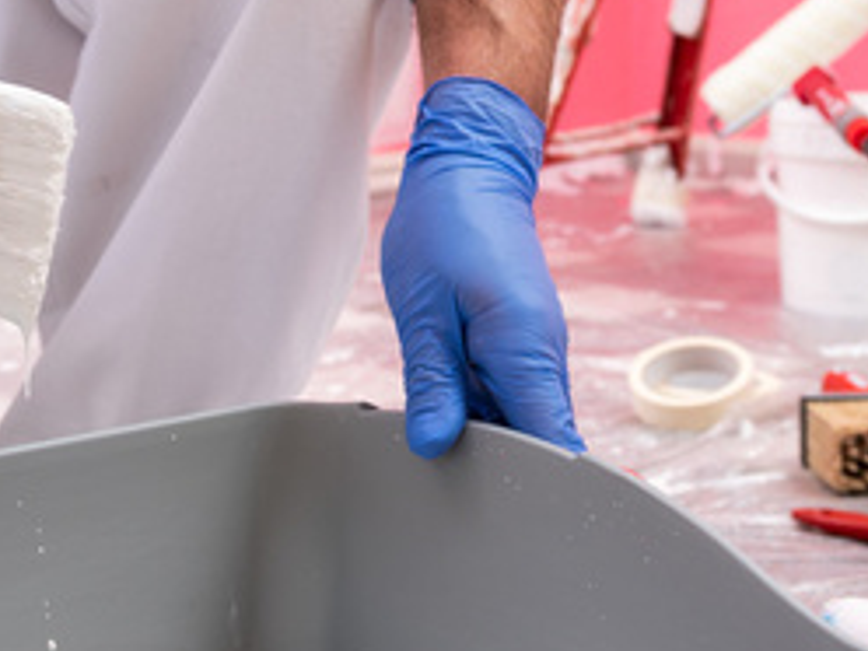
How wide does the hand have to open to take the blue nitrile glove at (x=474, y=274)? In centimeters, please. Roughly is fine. 8 centimetres
